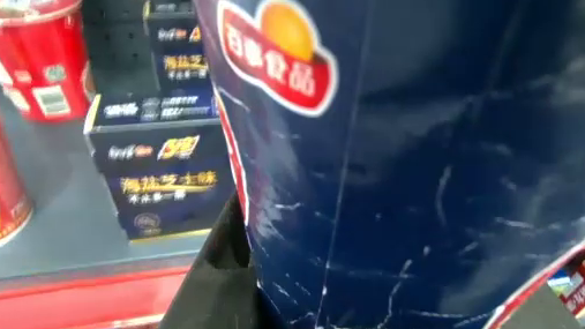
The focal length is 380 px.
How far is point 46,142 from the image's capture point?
35.2cm

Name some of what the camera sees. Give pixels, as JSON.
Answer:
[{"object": "dark blue snack package", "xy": [433, 161]}]

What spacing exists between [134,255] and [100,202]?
0.201 feet

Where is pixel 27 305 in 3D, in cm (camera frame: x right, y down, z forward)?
(-16.8, 9.0, 25.4)

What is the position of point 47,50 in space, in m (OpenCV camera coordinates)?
(-0.199, -0.093, 0.332)

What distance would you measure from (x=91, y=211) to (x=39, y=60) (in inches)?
5.45

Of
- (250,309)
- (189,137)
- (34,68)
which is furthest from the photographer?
(34,68)

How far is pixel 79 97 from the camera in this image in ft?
1.222

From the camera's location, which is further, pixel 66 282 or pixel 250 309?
pixel 66 282

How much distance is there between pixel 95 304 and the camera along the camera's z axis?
0.863 ft

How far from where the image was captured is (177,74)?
1.149 ft

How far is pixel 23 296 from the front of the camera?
252mm

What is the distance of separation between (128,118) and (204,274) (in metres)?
0.167

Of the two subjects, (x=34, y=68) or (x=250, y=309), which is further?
(x=34, y=68)

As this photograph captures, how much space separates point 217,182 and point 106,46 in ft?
0.882

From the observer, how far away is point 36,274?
0.847 ft

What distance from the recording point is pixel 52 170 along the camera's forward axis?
32.8 cm

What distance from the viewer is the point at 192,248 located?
277 millimetres
